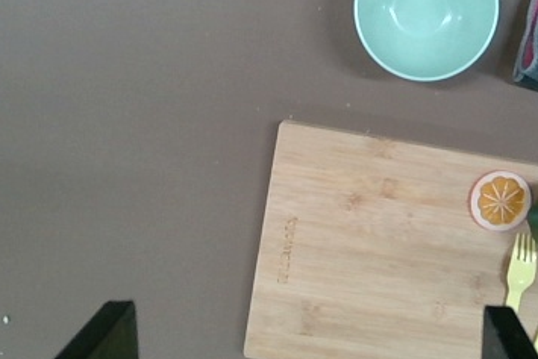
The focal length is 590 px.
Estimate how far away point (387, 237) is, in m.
0.555
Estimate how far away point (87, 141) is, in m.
0.557
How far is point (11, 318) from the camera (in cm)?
58.2
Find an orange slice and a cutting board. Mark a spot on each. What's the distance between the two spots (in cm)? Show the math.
Orange slice: pixel (499, 200), depth ≈ 54.5 cm
Cutting board: pixel (378, 273), depth ≈ 56.0 cm
Gap across the image ≈ 13.3 cm
Depth gap = 56.0 - 54.5 = 1.5 cm
Distance = √(gap across the image² + depth gap²) = √(13.3² + 1.5²) = 13.4 cm
